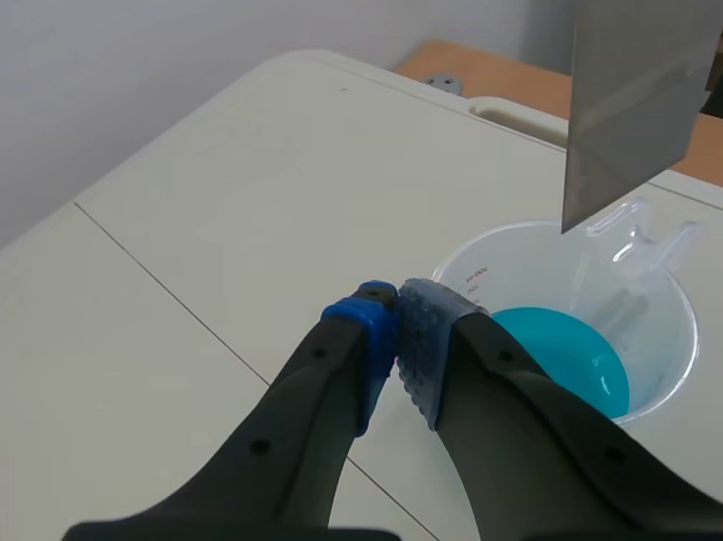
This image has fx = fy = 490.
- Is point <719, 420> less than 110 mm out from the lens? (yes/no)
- no
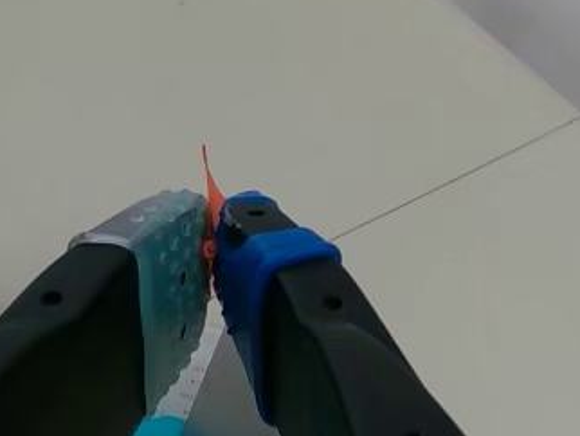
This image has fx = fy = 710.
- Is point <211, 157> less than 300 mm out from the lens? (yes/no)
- no
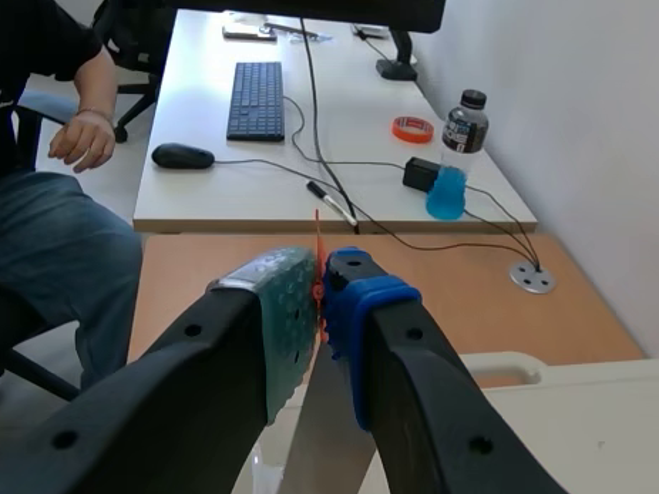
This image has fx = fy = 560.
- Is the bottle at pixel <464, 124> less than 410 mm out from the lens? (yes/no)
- no
